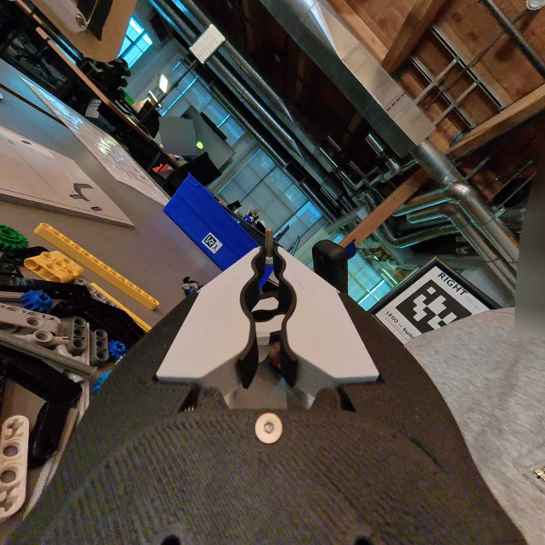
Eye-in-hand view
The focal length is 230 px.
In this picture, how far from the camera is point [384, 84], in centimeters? ~230.9 cm
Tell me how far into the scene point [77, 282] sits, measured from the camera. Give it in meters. ~0.161 m
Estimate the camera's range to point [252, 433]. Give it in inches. ~1.9 in
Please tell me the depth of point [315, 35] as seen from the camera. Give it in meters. ~2.296 m
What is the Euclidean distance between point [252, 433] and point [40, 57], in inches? ~248.0 in
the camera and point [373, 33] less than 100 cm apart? no
